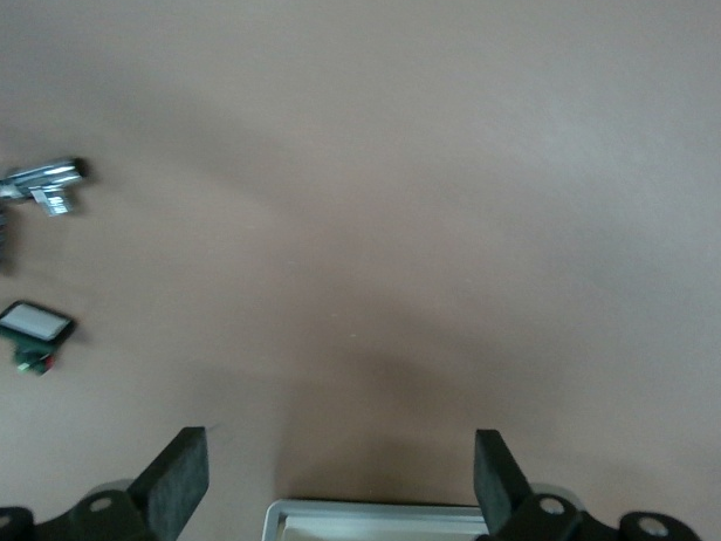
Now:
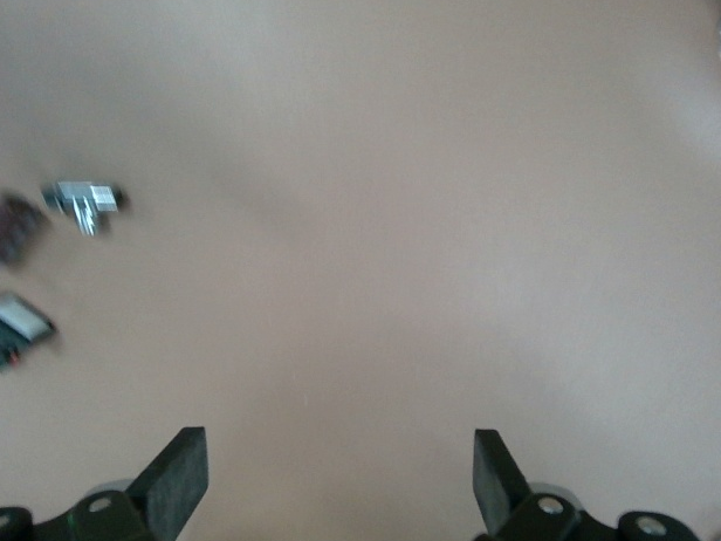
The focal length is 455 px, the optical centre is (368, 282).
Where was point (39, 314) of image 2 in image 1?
[53, 312]
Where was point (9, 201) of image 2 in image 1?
out of view
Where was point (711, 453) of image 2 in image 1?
out of view
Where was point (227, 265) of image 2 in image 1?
[227, 213]
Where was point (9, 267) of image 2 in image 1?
[3, 272]
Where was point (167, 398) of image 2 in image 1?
[212, 362]
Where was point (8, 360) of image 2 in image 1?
[42, 360]
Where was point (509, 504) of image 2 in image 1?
on the gripper
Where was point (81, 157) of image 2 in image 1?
[18, 129]
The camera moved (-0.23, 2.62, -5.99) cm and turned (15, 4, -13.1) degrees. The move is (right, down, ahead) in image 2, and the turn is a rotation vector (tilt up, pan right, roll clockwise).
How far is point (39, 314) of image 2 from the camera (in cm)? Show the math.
Match in image 1: (53, 312)
Lens distortion: small
Without the rotation = (53, 312) rotated by (-15, -4, 13.1) degrees = (-20, 356)
Disparity in x = -20 - 39 = -59 px
Pixels from centre = -20 - 368 = -388 px
Depth = (focal length × move right - pixels from centre × move ahead) / disparity = (455 × (-0.23) - (-388) × (-5.99)) / (-59) = (-104.65 - 2324.12) / (-59) = -2428.77 / (-59) = 41.2 cm
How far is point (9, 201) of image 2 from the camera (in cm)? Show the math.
Match in image 1: out of view, so can't triangulate
Estimated depth ≈ 37.2 cm
